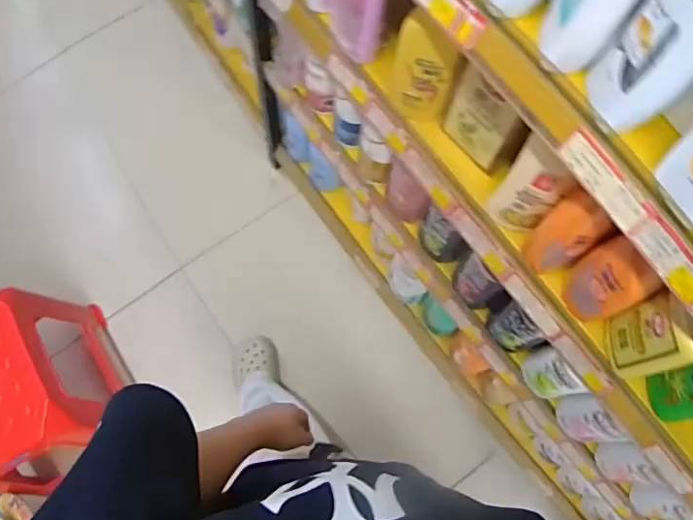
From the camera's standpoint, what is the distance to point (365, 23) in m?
0.648

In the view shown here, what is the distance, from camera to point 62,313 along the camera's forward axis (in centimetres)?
117.1

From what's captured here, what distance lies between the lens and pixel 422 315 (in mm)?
1252

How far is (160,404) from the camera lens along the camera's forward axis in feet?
1.179

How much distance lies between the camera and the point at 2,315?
92.1 centimetres

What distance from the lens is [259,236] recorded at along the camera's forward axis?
4.732 ft

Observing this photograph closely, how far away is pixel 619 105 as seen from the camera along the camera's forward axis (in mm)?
379

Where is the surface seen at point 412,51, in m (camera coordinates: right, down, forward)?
(0.068, -0.220, 0.597)

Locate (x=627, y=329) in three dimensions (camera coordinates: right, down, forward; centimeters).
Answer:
(29.8, 8.2, 58.7)

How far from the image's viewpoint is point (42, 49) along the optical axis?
1627 millimetres

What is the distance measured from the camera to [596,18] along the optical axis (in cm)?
35.8
